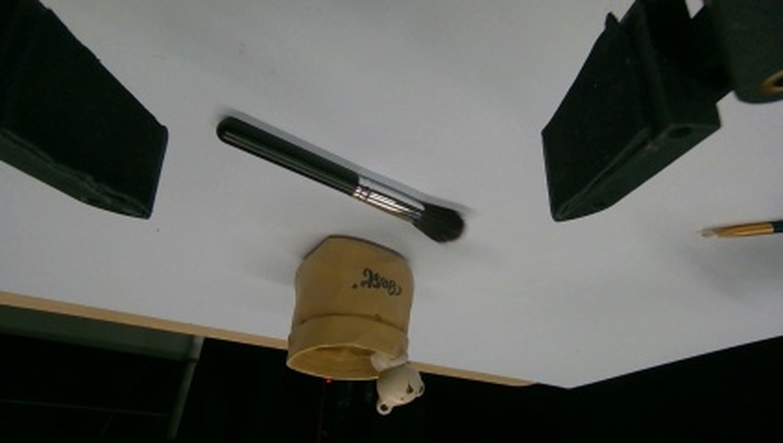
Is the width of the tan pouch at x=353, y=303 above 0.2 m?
no
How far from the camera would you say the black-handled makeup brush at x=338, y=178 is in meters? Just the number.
0.209
